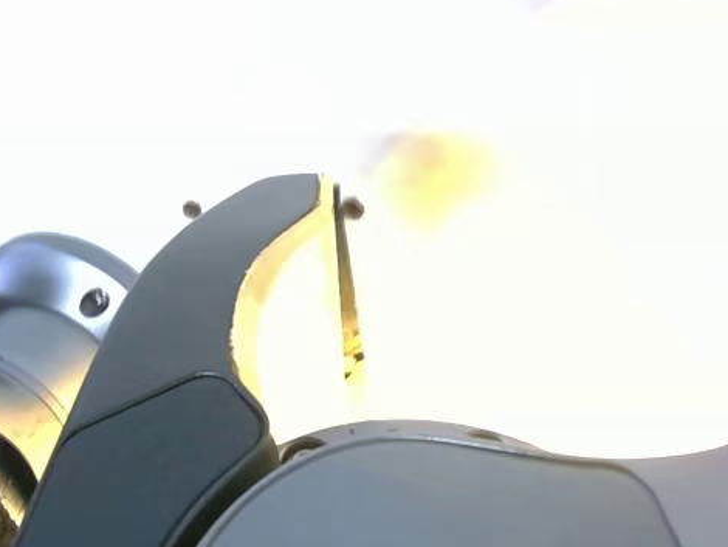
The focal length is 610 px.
Pixel (x=564, y=412) appears at a camera distance of 9.8 inches.
The depth of pixel (x=432, y=285) is 9.0 inches.
Comparing pixel (x=133, y=242) and pixel (x=326, y=27), the more distant object is pixel (x=133, y=242).
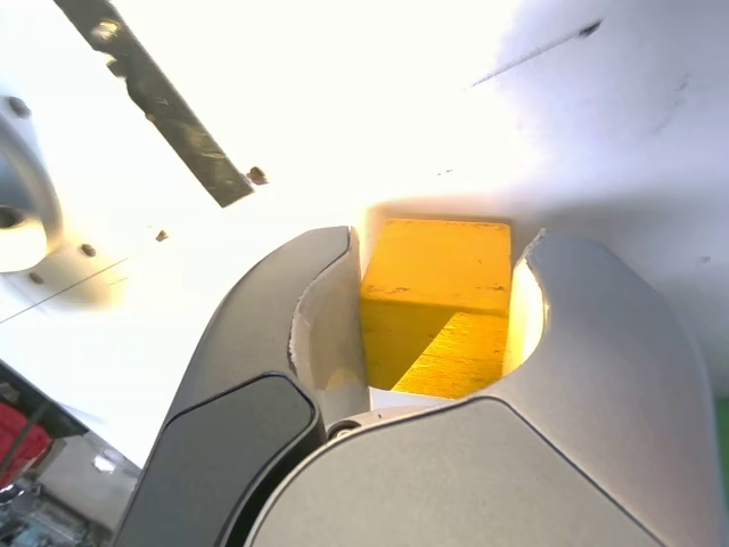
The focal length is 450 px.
Pixel (x=215, y=71) appears at a camera distance of 5.6 inches.
The depth of pixel (x=393, y=349) is 4.8 inches.
Comparing pixel (x=378, y=288) and pixel (x=58, y=227), the more distant object is pixel (x=58, y=227).
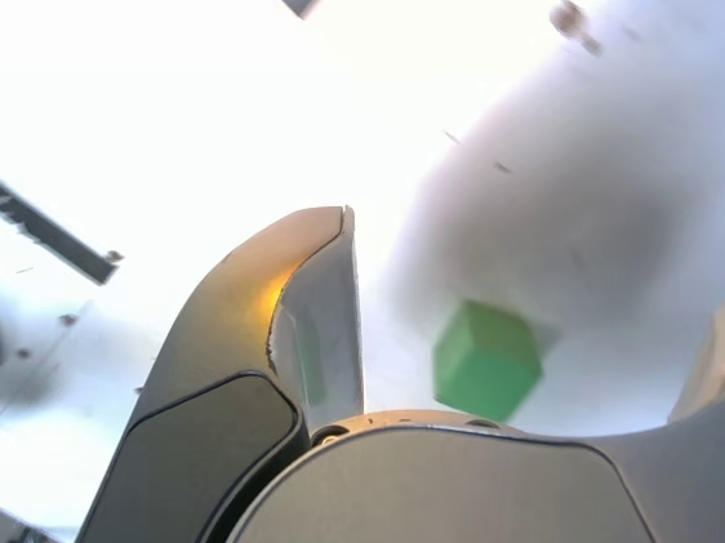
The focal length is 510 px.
Pixel (x=337, y=187) appears at a camera distance of 9.6 inches.
The depth of pixel (x=137, y=342) is 12.2 inches.
